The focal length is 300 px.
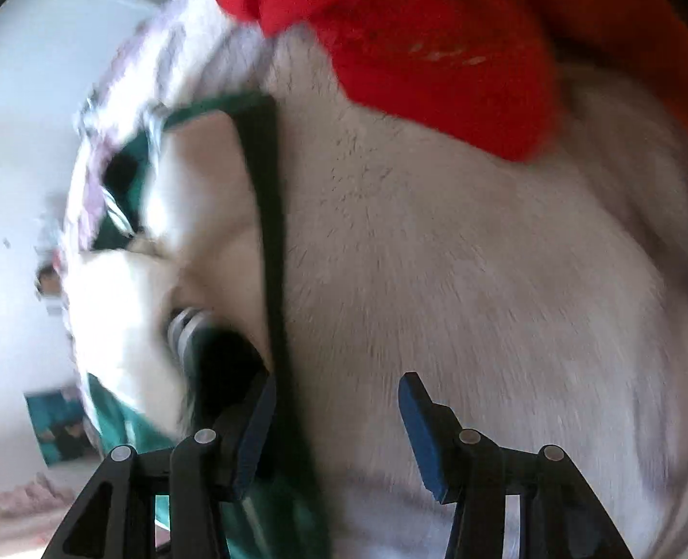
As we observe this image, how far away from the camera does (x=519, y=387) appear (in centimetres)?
10.9

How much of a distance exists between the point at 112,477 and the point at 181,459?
2.3 centimetres

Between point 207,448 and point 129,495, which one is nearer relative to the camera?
point 129,495

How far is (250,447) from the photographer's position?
7.6 cm

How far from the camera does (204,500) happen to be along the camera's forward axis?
4.8 cm

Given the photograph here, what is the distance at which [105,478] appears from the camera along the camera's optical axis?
0.047 m

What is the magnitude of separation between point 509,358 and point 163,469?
0.134 m

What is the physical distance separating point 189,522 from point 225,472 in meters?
0.019

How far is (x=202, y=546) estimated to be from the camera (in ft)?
0.116

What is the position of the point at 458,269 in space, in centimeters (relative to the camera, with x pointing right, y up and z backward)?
(5.1, 0.5, -12.7)

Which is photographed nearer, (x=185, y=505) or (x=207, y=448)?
(x=185, y=505)

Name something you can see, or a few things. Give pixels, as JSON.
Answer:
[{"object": "jacket", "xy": [271, 265]}, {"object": "red cloth", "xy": [436, 47]}]

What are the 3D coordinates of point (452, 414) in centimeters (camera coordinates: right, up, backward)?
(3.5, -4.3, -8.5)

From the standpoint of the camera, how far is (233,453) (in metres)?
0.066

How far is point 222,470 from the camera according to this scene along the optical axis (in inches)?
2.38

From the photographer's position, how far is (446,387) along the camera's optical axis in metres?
0.123

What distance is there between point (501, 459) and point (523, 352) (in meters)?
0.064
